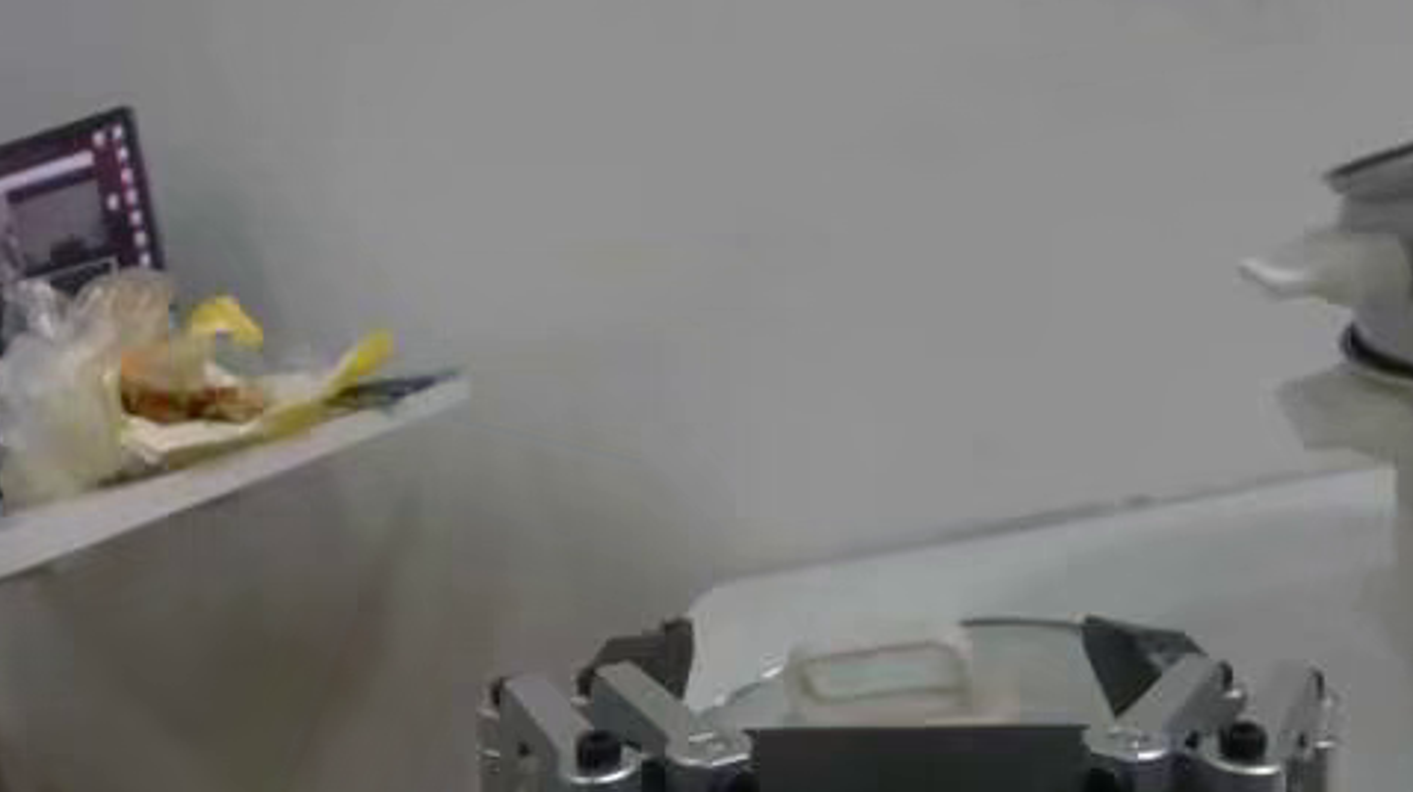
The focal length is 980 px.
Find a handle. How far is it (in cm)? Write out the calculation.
Location: (1346, 267)
Edges: (1261, 257), (1411, 276)
Apparent size = sqrt((1411 - 1261)^2 + (276 - 257)^2) = 151 px
True size: about 5.4 cm
Distance from the camera = focal length * true size / apparent size = 980 * 5.4 / 151 = 35.0 cm
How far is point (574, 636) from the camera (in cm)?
85.3
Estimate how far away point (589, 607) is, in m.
0.842
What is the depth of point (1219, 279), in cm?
67.0
